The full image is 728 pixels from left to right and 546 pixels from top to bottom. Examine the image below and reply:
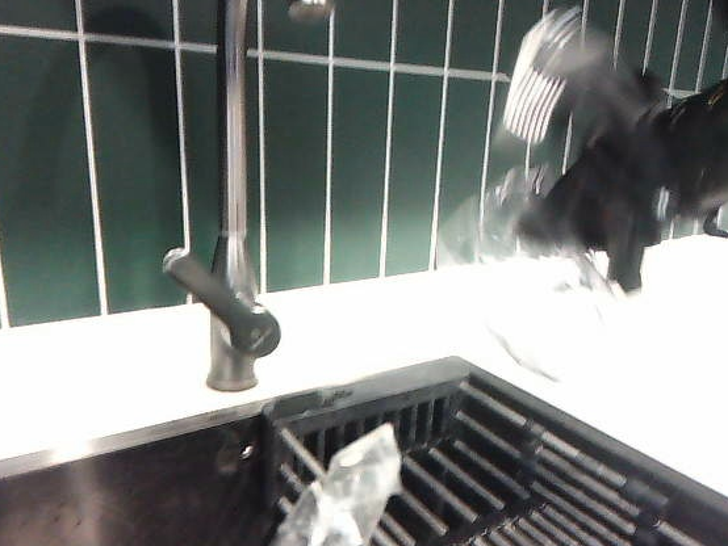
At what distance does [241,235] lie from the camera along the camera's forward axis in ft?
1.68

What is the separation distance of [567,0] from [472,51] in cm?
17.2

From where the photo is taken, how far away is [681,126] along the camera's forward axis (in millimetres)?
298

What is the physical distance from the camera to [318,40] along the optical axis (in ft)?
1.97

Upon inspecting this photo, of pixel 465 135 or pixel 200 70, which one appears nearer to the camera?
pixel 200 70

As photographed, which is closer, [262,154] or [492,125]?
[262,154]

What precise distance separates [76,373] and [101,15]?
0.31 metres

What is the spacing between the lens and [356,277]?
69.7 cm

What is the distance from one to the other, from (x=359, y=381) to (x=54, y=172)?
12.43 inches

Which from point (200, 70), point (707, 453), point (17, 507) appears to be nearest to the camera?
point (17, 507)

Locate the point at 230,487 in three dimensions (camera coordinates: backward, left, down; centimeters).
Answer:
(-49.2, 11.0, 17.7)

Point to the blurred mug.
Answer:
(511, 231)

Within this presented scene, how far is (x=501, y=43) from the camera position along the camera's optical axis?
2.394ft

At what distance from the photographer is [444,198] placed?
74.1 centimetres

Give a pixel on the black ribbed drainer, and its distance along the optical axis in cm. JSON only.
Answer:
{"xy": [538, 494], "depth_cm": 50.3}

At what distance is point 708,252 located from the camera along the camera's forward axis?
3.421 feet

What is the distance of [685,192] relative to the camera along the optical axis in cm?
29.7

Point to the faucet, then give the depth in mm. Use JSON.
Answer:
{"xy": [235, 231], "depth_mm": 510}

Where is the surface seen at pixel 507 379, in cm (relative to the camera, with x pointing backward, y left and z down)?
(-58.3, -14.2, 10.6)

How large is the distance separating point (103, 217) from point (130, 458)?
21.3cm

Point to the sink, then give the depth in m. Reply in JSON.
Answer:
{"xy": [103, 520], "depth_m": 0.439}
